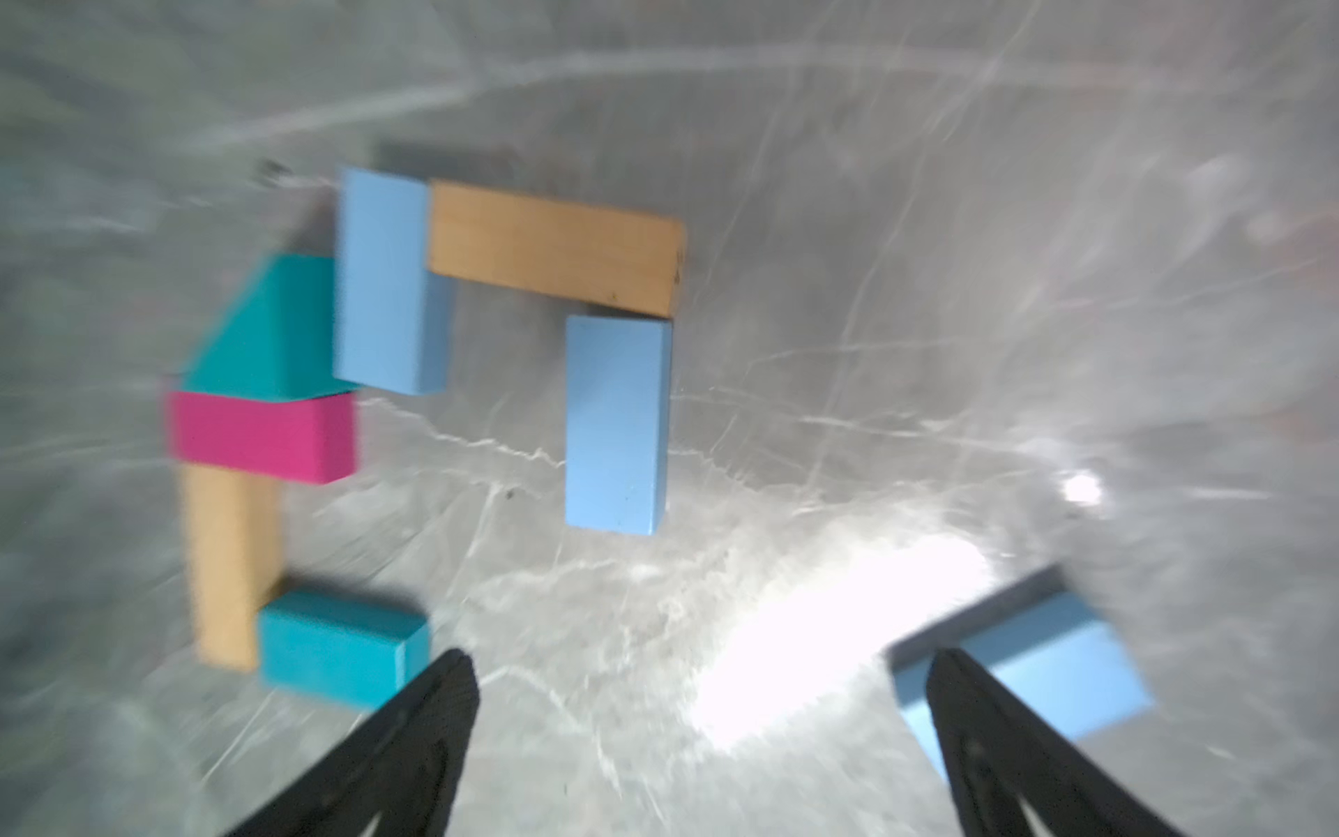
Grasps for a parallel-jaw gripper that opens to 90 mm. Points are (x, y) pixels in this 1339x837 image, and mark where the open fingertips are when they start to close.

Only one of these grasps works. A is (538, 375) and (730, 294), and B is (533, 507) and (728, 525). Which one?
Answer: A

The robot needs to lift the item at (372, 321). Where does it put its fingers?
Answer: [[485, 144], [515, 331]]

